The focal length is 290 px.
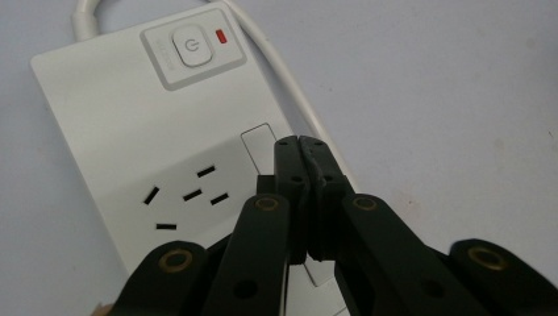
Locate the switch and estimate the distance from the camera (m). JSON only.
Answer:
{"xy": [190, 48], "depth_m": 0.122}

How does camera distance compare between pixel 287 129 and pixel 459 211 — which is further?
pixel 459 211

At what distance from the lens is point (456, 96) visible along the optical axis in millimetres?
184

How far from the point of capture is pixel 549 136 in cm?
20.0

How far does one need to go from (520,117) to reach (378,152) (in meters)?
0.117

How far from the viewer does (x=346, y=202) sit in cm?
7.5

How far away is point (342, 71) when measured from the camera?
0.166 metres

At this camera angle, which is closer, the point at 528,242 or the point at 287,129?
the point at 287,129

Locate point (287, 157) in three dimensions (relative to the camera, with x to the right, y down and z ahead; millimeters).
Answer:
(3, 0, 89)

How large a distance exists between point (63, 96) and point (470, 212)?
0.219 m

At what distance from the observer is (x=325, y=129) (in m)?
0.143

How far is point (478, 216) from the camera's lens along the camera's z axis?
175 mm

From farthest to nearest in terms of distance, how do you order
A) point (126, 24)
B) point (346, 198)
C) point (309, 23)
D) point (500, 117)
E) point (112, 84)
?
point (500, 117), point (309, 23), point (126, 24), point (112, 84), point (346, 198)

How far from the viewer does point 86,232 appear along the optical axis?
0.127 meters

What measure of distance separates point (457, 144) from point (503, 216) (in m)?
0.055

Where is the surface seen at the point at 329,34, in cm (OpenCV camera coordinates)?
(3.0, -7.2, 16.7)

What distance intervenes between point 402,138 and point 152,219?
0.140 metres

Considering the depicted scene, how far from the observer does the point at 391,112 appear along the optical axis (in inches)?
6.69
